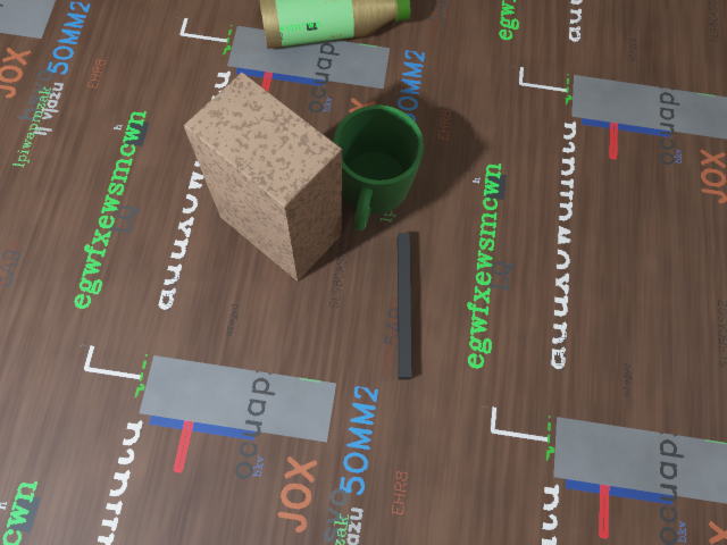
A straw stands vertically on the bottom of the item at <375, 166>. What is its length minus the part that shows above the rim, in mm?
approximately 69 millimeters

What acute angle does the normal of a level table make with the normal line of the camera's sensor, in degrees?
approximately 19 degrees

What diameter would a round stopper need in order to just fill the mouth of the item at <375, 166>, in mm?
approximately 70 millimeters

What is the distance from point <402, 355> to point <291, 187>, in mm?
approximately 195 millimeters

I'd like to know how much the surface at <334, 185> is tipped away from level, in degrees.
approximately 90 degrees

